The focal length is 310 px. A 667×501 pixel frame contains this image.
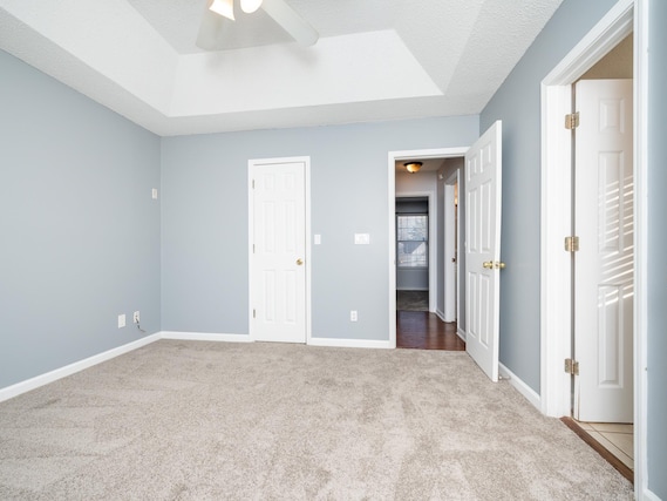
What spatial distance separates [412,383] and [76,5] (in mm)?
3576

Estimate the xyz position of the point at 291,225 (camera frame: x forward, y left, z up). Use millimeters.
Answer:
(3552, 491, 284)

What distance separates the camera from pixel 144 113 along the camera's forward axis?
3064 millimetres

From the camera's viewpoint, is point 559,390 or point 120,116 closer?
point 559,390

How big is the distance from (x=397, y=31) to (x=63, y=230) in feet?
10.6

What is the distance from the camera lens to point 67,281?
2.56 meters

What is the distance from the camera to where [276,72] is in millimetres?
2862

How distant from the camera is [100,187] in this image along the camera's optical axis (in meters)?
2.88

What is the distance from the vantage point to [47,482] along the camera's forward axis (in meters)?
1.33

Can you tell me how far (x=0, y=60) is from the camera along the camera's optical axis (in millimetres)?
2084

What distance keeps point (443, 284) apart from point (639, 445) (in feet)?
12.2

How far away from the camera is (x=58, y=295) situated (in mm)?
2479

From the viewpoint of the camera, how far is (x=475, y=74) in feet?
8.17

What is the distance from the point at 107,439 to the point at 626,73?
13.2 feet

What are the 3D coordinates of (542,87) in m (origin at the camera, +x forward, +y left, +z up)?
(1.98, -1.32, 1.03)

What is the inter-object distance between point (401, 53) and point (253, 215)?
220cm

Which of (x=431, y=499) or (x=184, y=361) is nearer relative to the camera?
(x=431, y=499)

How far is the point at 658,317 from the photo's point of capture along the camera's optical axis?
45.9 inches

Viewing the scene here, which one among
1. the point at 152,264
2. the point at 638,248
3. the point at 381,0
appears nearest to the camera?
the point at 638,248

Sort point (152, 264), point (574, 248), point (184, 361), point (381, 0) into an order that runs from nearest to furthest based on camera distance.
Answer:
1. point (574, 248)
2. point (381, 0)
3. point (184, 361)
4. point (152, 264)

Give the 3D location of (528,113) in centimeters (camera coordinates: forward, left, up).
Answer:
(219, -137, 97)

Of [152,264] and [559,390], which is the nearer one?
[559,390]

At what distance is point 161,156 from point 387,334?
342 centimetres
